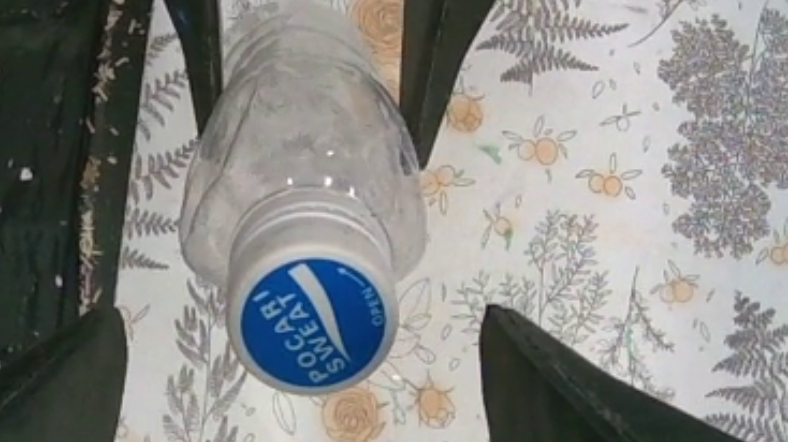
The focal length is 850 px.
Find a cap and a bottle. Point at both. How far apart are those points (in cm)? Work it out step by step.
Cap: at (312, 282), depth ≈ 14.0 cm
Bottle: at (301, 213), depth ≈ 15.1 cm
Offset in the image plane ≈ 1.2 cm
Depth offset = 15.1 − 14.0 = 1.1 cm
Straight-line distance = √(offset in the image plane² + depth offset²) = √(1.2² + 1.1²) = 1.6 cm
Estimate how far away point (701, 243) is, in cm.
41.0
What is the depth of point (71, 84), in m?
0.404
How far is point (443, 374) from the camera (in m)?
0.395
